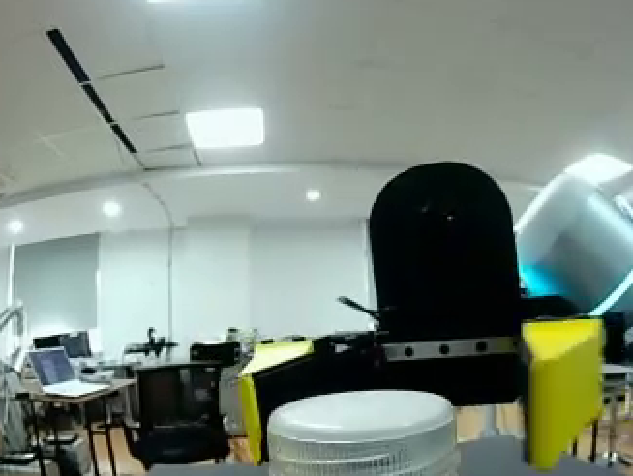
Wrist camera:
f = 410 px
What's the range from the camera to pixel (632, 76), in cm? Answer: Roughly 185.6 cm from the viewpoint.
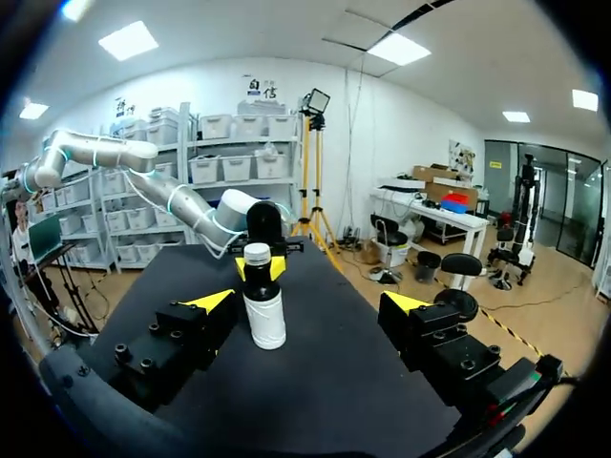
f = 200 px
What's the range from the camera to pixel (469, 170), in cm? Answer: Roughly 333.3 cm from the viewpoint.
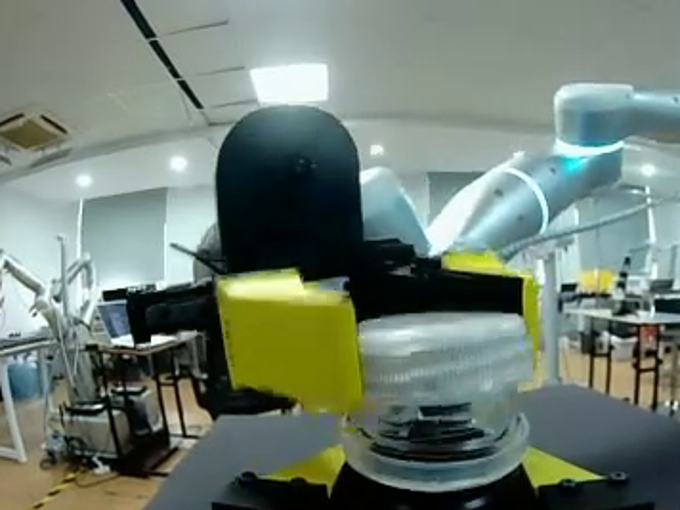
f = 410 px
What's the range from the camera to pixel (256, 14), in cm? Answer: Roughly 185.6 cm from the viewpoint.
